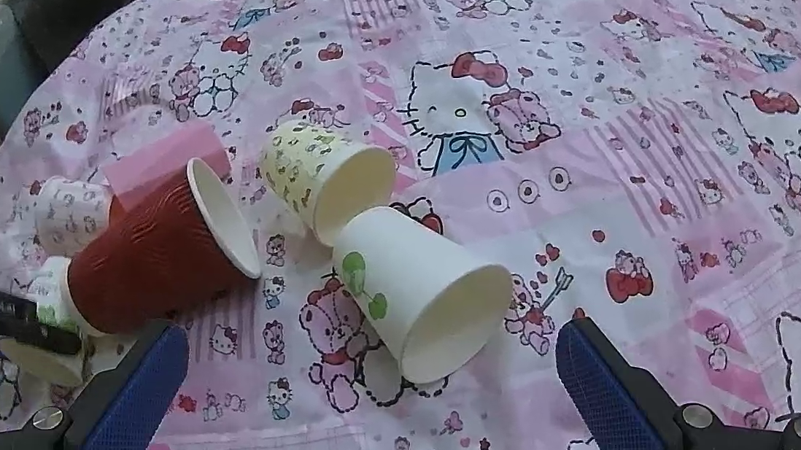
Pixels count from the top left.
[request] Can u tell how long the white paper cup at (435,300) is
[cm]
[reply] 9.4 cm
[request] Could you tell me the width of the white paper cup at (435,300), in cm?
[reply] 5.8 cm
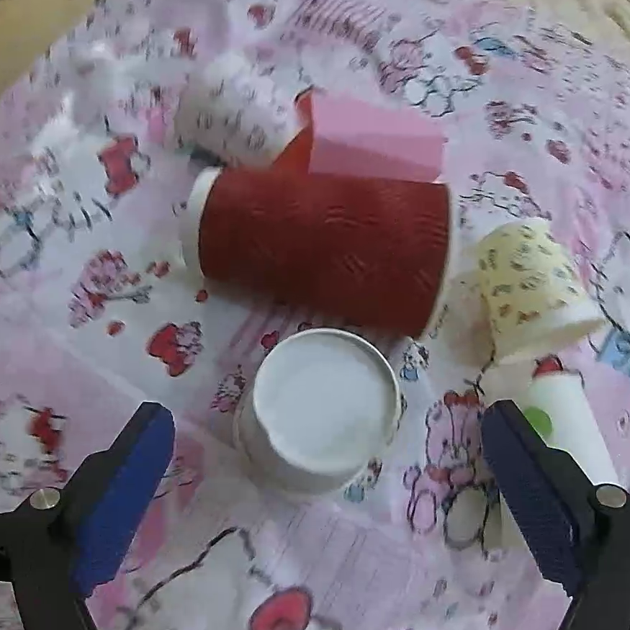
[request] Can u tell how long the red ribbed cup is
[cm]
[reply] 12.6 cm
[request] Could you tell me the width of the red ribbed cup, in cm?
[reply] 6.5 cm
